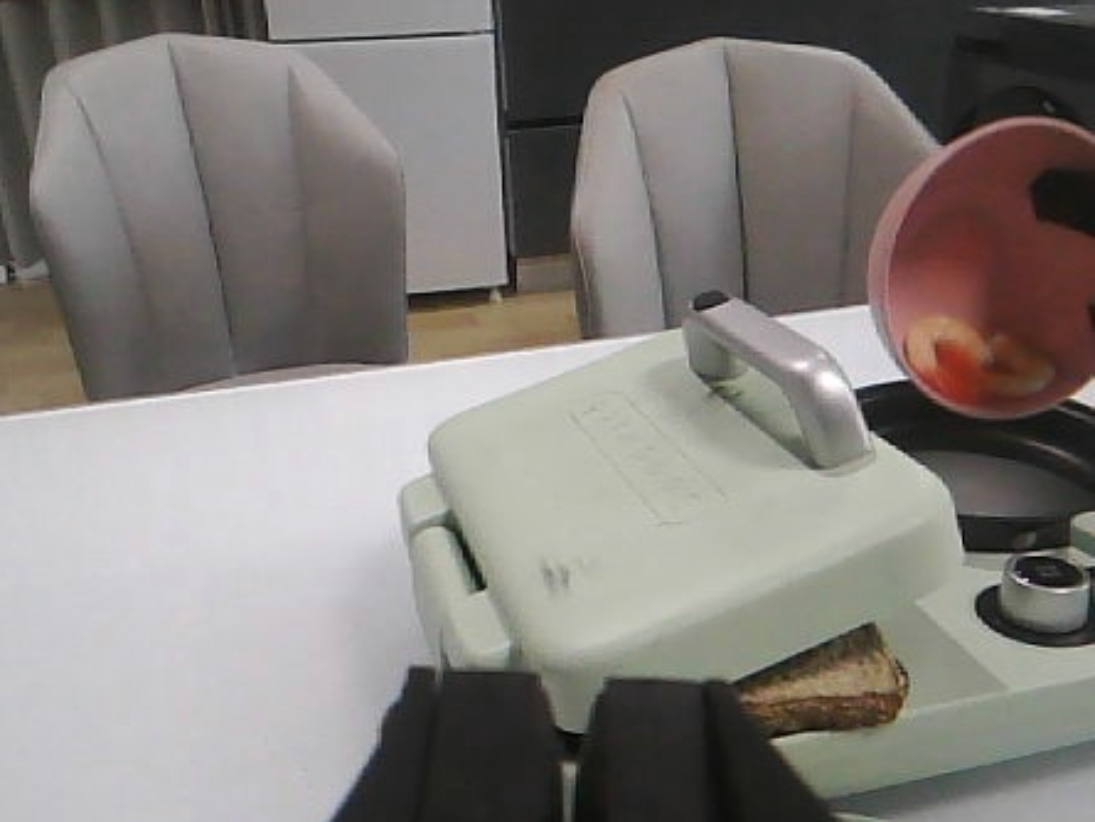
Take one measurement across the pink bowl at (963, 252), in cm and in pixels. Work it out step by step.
Physical size ≈ 13.1 cm
Edge pixels: (999, 124), (999, 417)
Size in pixels = 417 - 124 = 293 px
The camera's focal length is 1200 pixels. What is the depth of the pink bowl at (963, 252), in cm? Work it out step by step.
Depth = focal length · physical size / size in pixels = 1200 · 13.1 / 293 = 53.7 cm
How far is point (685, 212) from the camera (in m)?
1.465
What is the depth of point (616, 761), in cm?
10.1
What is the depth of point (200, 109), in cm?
169.1
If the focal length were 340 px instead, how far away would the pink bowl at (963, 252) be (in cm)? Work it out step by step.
Depth = focal length · physical size / size in pixels = 340 · 13.1 / 293 = 15.2 cm
